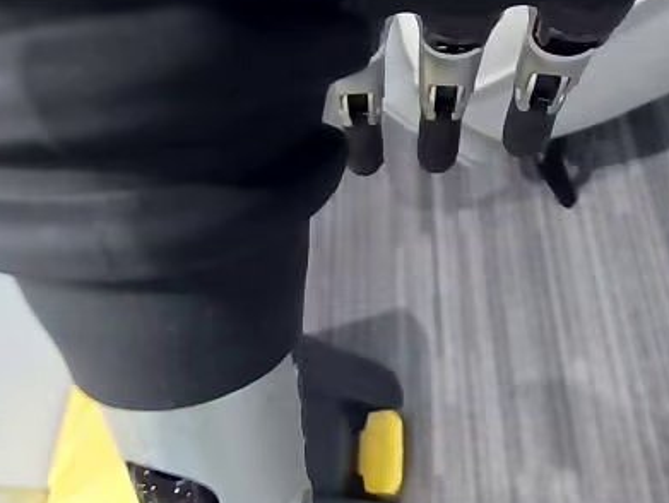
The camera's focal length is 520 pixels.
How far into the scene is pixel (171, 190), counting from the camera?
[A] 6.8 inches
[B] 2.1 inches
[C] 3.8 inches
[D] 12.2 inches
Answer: B
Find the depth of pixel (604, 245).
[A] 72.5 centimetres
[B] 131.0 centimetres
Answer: A
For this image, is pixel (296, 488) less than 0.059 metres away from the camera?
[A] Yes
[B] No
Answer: B
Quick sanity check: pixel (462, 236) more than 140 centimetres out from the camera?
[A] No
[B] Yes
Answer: A
